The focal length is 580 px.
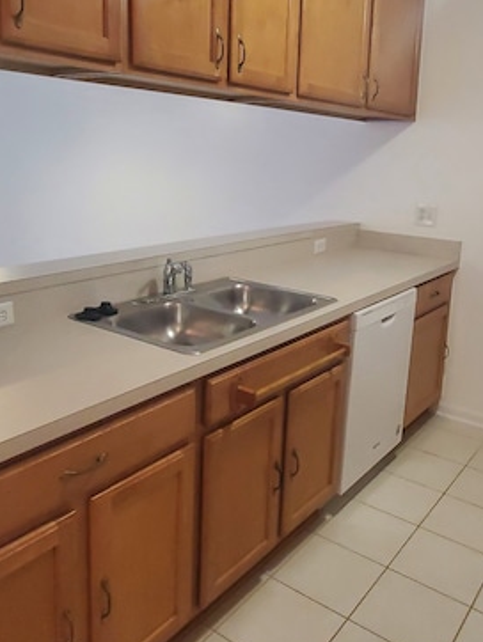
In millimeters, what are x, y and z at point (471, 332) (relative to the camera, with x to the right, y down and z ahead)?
(1233, 39, 2977)

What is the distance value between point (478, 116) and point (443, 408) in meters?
1.58

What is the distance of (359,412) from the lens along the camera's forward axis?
2303 millimetres

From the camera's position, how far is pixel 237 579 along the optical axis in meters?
1.91

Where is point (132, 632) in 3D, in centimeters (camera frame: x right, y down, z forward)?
(-26, 76, 157)

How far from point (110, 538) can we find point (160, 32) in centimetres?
132

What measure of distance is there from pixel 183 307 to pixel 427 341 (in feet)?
4.30

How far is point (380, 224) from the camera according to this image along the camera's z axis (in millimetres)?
3162

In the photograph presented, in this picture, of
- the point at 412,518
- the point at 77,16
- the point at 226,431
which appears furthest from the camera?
the point at 412,518

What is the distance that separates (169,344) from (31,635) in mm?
697

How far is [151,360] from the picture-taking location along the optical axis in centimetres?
152

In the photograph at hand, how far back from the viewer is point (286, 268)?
2677 millimetres

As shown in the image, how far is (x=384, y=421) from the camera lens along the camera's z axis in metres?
2.51

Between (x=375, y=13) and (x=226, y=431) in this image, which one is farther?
(x=375, y=13)

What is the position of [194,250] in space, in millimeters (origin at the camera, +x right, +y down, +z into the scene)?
(-172, -298, 2284)

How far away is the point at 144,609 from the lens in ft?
5.22

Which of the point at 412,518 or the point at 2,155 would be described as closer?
the point at 412,518

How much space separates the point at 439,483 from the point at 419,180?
1523 mm

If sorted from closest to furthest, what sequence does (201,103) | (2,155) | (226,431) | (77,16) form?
(77,16), (226,431), (201,103), (2,155)

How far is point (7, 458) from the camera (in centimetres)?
115

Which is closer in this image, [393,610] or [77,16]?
[77,16]

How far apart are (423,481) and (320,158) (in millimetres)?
1833

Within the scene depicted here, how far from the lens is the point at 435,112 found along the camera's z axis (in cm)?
281
